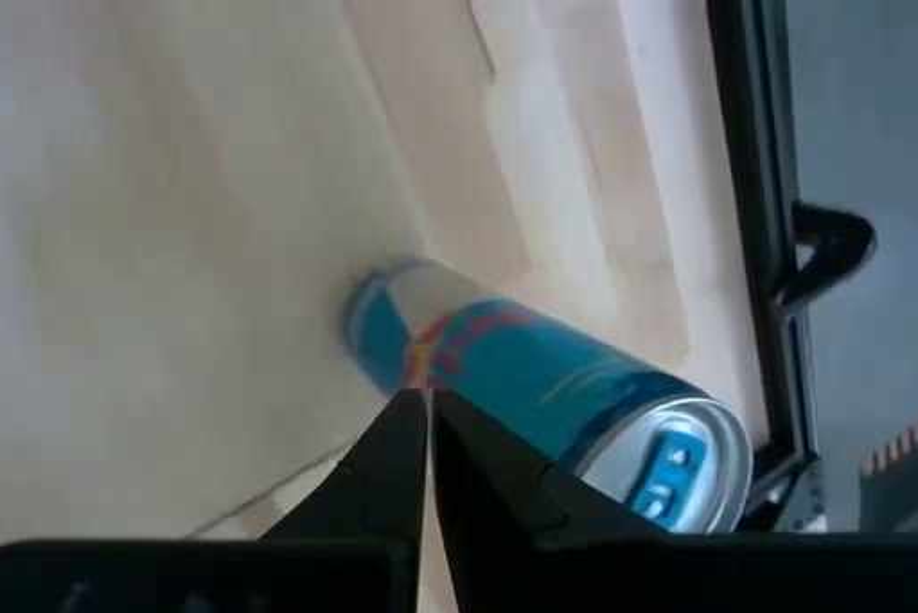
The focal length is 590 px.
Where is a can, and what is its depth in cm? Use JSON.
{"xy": [624, 423], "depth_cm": 11.6}
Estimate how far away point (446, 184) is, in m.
0.276
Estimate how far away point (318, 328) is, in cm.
22.7
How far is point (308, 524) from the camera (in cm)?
6.0
